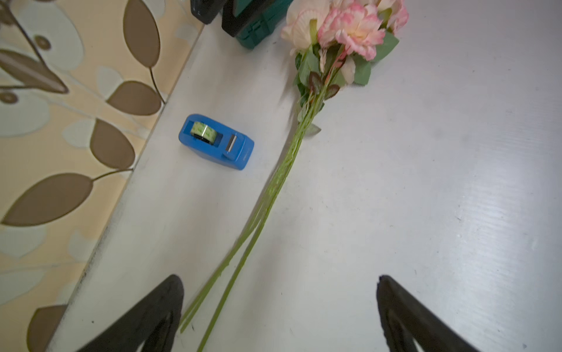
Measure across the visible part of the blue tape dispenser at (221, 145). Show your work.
Physical span: about 12.1 cm
Endpoints: (182, 126), (248, 158)
Span in pixels = sqrt((248 - 182)^2 + (158 - 126)^2) = 73 px
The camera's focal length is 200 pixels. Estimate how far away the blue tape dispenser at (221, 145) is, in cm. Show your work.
Depth = focal length * physical span / span in pixels = 200 * 12.1 / 73 = 33.2 cm
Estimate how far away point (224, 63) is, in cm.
41.0
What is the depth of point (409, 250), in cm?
22.0
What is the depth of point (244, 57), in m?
0.395
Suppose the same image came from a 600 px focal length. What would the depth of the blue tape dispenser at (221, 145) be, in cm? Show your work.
Depth = focal length * physical span / span in pixels = 600 * 12.1 / 73 = 99.5 cm
